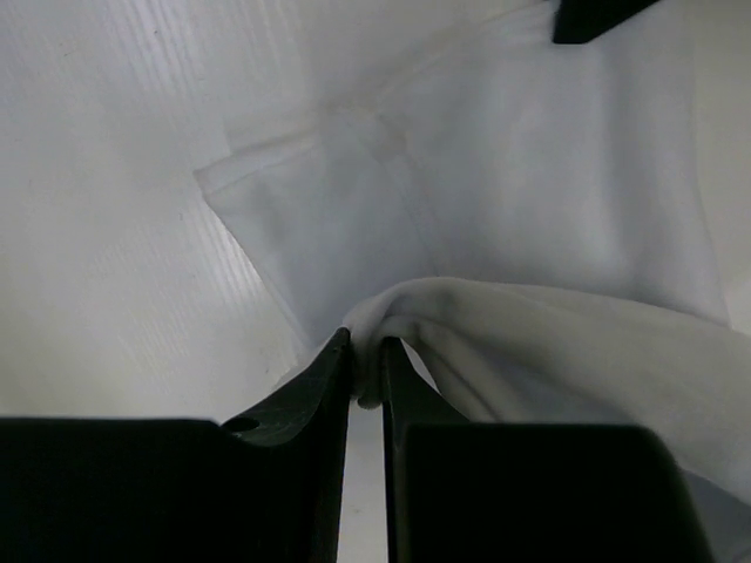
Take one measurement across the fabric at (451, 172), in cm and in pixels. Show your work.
Real size ≈ 20.7 cm
Endpoints: (202, 186), (692, 159)
Size in the image = √((692 − 202)² + (186 − 159)²) = 491 px
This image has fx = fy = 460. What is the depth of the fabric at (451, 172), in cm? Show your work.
Distance from the camera = focal length × real size ÷ size in the image = 460 × 20.7 ÷ 491 = 19.4 cm
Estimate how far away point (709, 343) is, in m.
0.22
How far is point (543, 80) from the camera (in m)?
0.17
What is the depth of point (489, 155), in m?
0.19
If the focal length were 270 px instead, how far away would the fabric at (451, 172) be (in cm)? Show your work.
Distance from the camera = focal length × real size ÷ size in the image = 270 × 20.7 ÷ 491 = 11.4 cm
